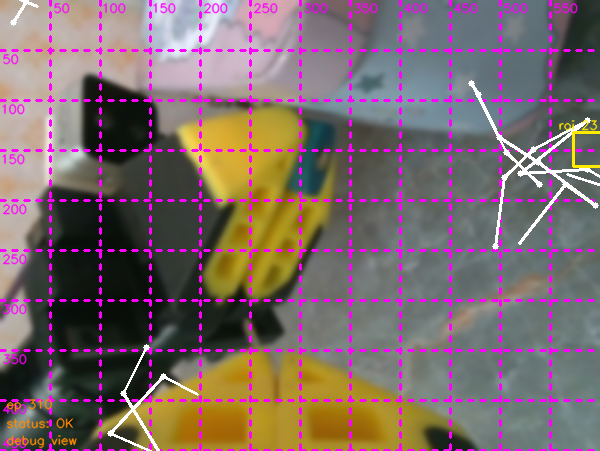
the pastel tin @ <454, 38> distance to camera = 3.8 inches
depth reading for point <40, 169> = 26.0 inches
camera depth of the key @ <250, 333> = 7.4 inches
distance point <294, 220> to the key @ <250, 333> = 2.1 inches
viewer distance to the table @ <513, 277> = 6.2 inches
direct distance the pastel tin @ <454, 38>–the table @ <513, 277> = 3.5 inches
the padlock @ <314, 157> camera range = 5.9 inches
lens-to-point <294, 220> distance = 6.4 inches
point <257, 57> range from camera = 3.7 inches
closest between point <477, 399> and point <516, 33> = Point <516, 33>
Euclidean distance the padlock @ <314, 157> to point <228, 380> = 3.4 inches
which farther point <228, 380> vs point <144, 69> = Point <144, 69>
